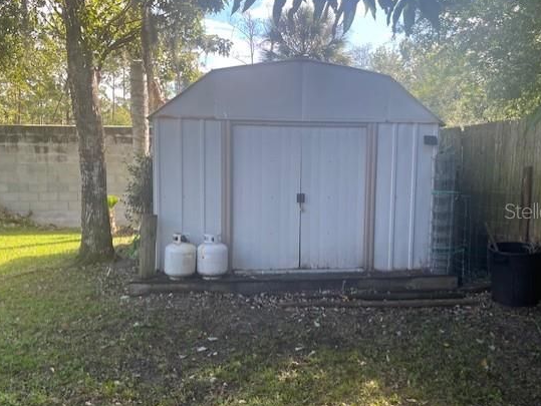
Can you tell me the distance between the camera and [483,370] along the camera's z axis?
3.35 metres

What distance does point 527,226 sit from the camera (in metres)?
5.21

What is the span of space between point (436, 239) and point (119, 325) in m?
3.71

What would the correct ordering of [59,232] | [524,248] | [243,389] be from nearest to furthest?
[243,389] → [524,248] → [59,232]

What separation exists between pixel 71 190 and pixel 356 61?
34.9 ft

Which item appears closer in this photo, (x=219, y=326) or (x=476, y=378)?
(x=476, y=378)

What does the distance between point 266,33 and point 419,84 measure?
20.6 ft

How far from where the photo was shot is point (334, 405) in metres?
2.88

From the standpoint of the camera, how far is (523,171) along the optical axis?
17.5ft

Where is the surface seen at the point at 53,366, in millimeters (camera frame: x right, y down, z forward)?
(-1523, 1150, 3431)

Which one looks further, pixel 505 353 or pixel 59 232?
pixel 59 232

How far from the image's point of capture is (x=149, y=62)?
731 cm

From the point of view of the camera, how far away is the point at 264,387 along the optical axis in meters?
3.10

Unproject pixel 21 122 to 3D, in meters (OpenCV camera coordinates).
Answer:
(-8.44, -2.72, 16.71)

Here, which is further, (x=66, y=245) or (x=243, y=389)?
(x=66, y=245)

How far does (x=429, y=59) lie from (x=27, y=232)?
8439 millimetres

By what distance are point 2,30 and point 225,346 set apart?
17.5 ft

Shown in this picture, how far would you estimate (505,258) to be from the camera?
15.8 ft

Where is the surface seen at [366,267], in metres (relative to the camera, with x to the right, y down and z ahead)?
(1.14, 0.76, 5.75)

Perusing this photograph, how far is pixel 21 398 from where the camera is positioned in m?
2.95

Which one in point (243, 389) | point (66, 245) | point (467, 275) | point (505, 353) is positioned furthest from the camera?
point (66, 245)

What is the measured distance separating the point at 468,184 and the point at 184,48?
5221 millimetres

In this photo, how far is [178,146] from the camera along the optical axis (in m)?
5.36
